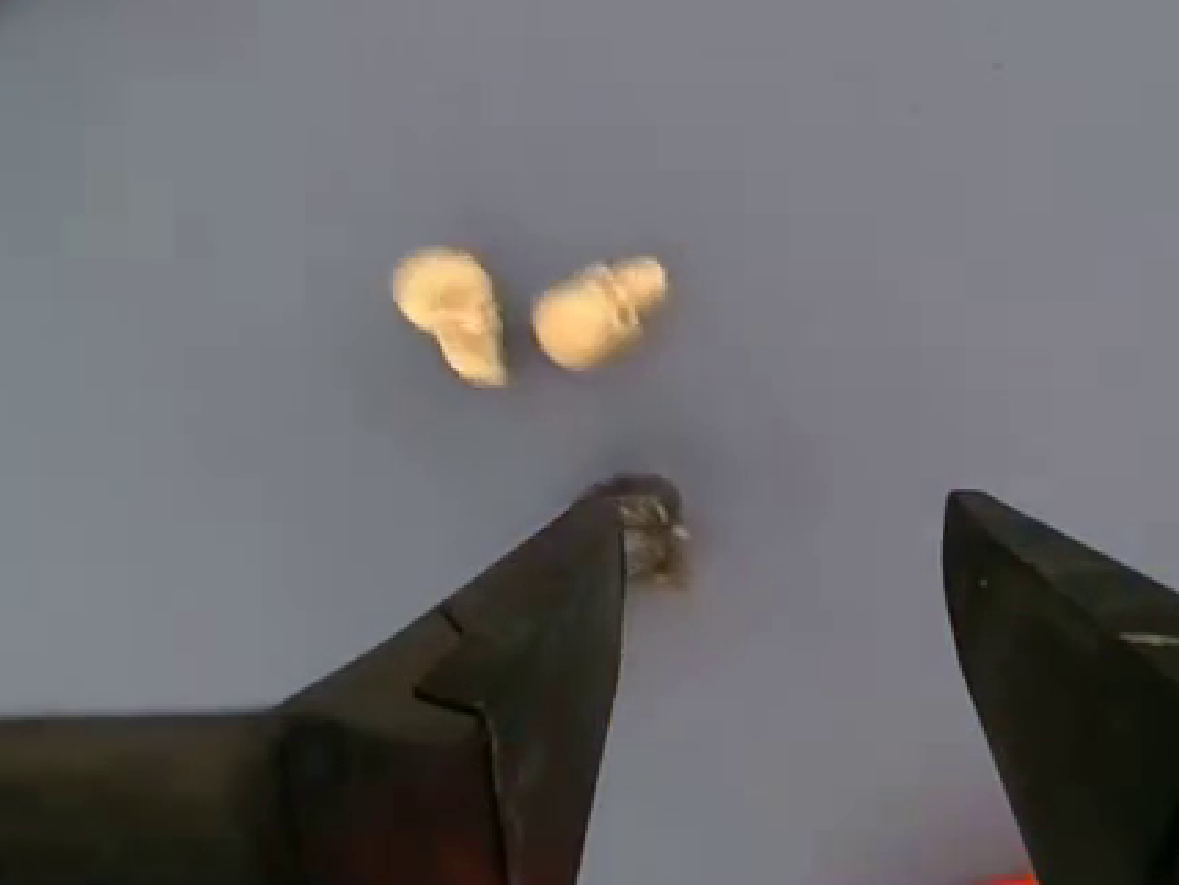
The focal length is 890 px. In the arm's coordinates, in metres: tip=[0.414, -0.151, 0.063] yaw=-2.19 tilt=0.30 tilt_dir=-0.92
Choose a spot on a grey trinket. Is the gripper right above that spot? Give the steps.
Grey trinket: at (647, 529)
Where the gripper would land: (721, 470)
Error right in the image ≈ -0.014 m
Error up in the image ≈ -0.009 m
Image right, in the arm's axes = (cos(yaw), sin(yaw)) = (cos(-2.19), sin(-2.19)) = (-0.580, -0.814)
Image up, in the arm's axes = (-sin(yaw), cos(yaw)) = (0.814, -0.580)
Move = error right * image right + error up * image up = -0.014 * (-0.580, -0.814) + (-0.009) * (0.814, -0.580) = (0.001, 0.017) m
Goal = tip + move = (0.414, -0.151) + (0.001, 0.017) = (0.415, -0.134) m
Length of the move = sqrt(0.001^2 + 0.017^2) = 0.017 m
Lined up (within 0.02 m)? 0.017 < 0.02, so yes
